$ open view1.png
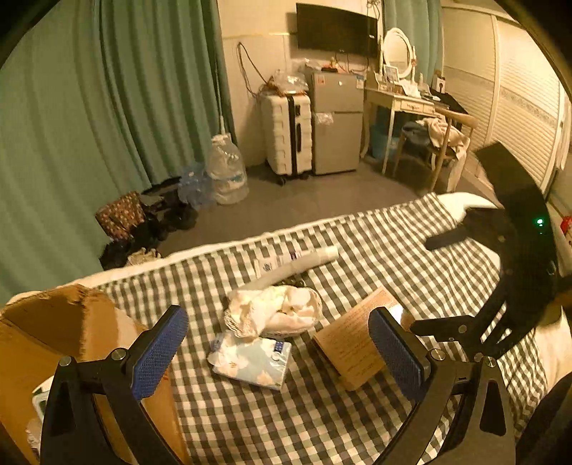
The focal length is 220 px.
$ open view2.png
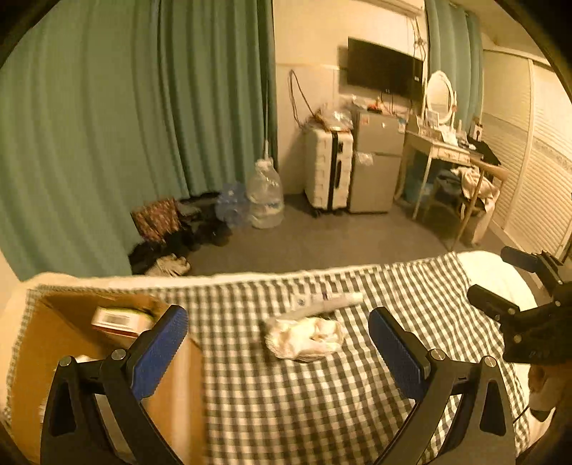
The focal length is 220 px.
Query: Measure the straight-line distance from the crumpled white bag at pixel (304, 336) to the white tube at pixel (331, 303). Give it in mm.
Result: Approx. 81 millimetres
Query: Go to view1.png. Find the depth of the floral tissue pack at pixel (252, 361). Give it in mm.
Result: Approx. 196 millimetres
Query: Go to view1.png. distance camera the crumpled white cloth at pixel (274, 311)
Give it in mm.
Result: Approx. 219 millimetres
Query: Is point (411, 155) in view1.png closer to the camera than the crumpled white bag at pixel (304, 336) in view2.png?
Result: No
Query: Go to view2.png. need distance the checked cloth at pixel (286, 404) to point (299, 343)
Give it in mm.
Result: Approx. 84 millimetres
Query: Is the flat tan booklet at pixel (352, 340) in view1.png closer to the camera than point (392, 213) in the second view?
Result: Yes
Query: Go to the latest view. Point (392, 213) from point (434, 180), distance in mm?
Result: Approx. 474 millimetres
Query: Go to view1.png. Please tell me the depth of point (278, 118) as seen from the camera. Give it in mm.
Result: Approx. 1216 millimetres
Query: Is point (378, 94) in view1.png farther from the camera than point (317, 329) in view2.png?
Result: Yes
